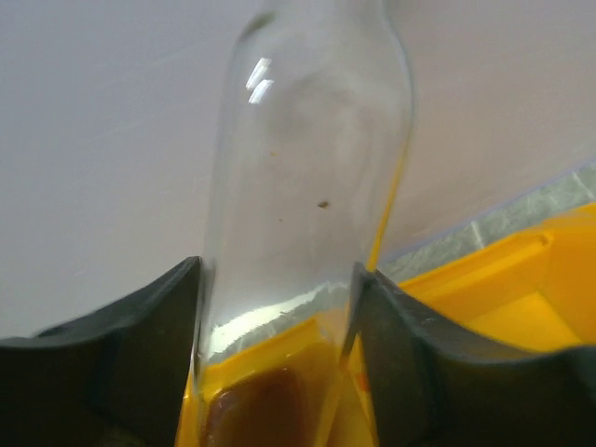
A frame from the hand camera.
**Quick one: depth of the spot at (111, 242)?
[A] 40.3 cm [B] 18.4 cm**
[B]

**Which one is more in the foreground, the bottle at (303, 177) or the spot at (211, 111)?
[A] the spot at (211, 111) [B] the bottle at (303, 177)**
[A]

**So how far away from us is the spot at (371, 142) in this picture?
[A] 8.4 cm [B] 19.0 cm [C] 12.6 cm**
[B]

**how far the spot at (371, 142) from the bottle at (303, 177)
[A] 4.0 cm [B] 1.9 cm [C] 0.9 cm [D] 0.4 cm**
[A]

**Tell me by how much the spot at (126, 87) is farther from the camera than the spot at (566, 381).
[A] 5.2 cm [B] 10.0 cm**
[B]

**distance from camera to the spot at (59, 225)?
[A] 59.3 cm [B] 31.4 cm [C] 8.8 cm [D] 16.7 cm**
[D]

